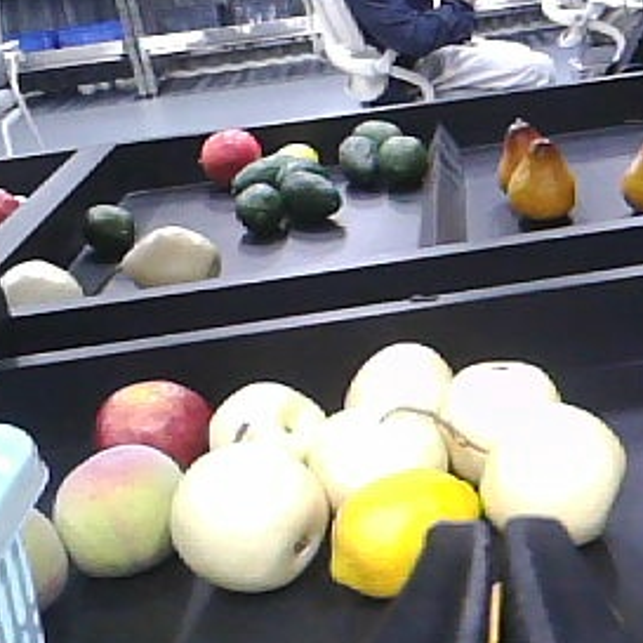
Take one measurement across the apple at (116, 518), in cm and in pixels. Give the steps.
True span ≈ 7.7 cm
Opposite edges: (116, 446), (116, 575)
Apparent span = 575 − 446 = 129 px
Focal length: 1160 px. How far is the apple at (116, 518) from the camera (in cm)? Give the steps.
Depth = focal length × true span ÷ apparent span = 1160 × 7.7 ÷ 129 = 69.2 cm
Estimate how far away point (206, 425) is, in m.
0.79
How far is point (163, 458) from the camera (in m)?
0.72
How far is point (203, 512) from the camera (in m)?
0.64
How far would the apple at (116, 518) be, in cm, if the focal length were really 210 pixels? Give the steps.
Depth = focal length × true span ÷ apparent span = 210 × 7.7 ÷ 129 = 12.5 cm
